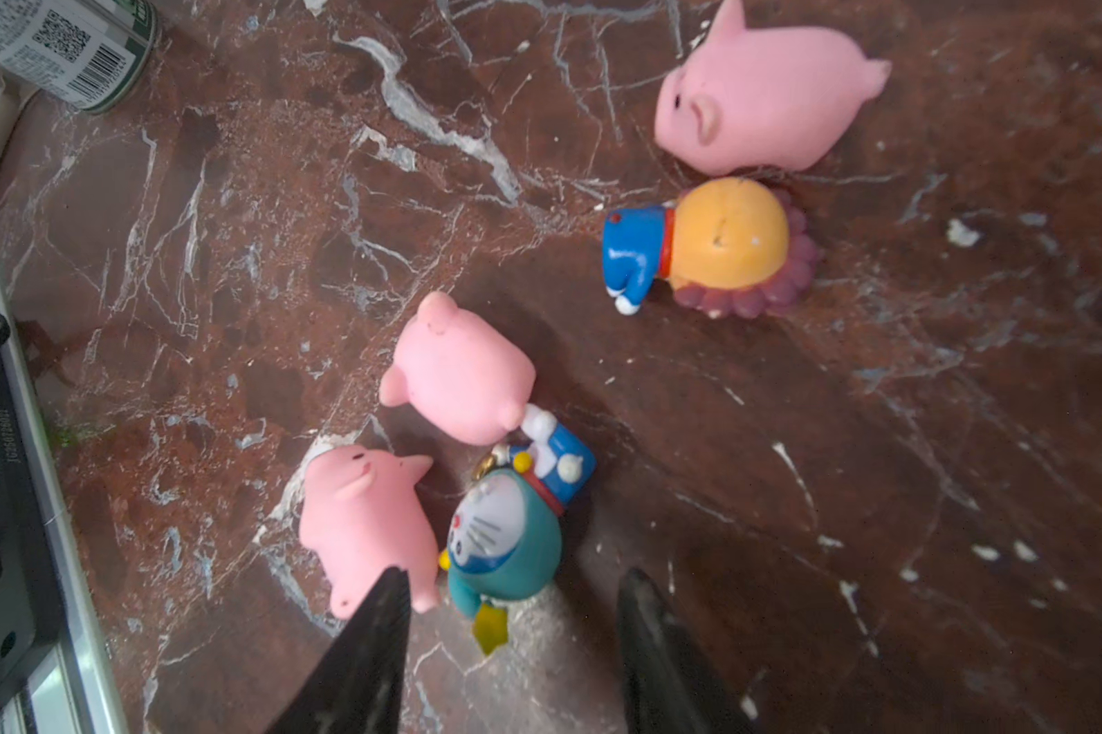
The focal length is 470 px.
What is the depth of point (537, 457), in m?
0.117
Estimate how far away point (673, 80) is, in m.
0.125
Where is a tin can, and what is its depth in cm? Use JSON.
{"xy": [28, 1], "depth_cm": 22.6}
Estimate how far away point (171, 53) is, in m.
0.261
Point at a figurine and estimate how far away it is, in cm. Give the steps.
Pixel: (766, 92)
Opposite edges: (691, 53), (836, 142)
Size in pixels = sqrt((836 - 691)^2 + (142 - 53)^2) = 170 px
Real size ≈ 4.0 cm
Depth = focal length * real size / size in pixels = 470 * 4.0 / 170 = 11.1 cm
